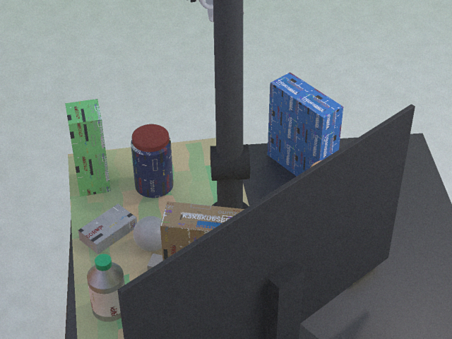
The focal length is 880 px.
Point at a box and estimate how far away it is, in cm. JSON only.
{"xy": [88, 147], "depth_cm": 181.4}
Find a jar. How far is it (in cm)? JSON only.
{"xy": [152, 160], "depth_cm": 181.5}
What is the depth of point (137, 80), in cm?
380.3
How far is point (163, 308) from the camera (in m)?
1.201
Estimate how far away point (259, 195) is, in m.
1.903
